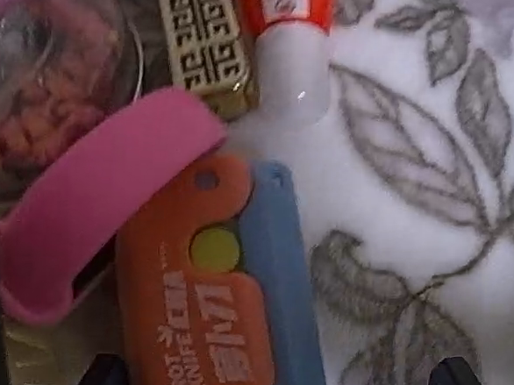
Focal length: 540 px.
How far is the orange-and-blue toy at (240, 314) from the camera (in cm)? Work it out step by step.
True size: about 4.0 cm
Opposite edges: (124, 333), (312, 303)
Apparent size = sqrt((312 - 124)^2 + (333 - 303)^2) = 190 px
Distance = focal length * true size / apparent size = 540 * 4.0 / 190 = 11.4 cm
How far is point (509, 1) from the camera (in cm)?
15.3
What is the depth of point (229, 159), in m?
0.114
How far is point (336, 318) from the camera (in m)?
0.126
